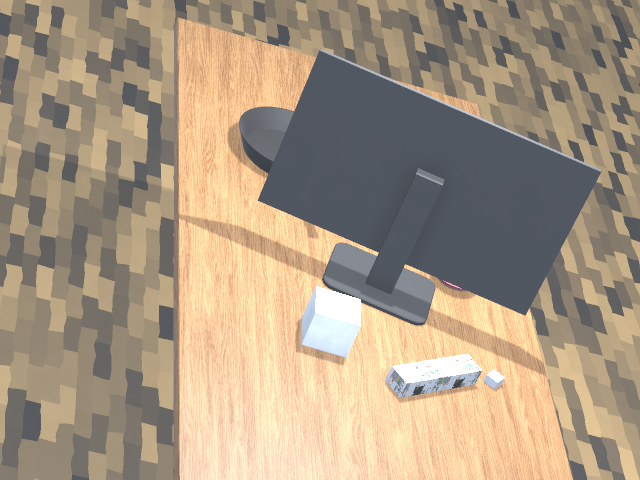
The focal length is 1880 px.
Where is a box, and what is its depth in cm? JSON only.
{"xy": [433, 375], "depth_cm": 346.9}
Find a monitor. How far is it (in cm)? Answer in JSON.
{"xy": [421, 193], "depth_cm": 356.3}
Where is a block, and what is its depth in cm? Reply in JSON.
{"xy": [494, 379], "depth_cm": 356.2}
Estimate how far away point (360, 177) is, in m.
3.602
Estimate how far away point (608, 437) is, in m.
4.907
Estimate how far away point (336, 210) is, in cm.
364.9
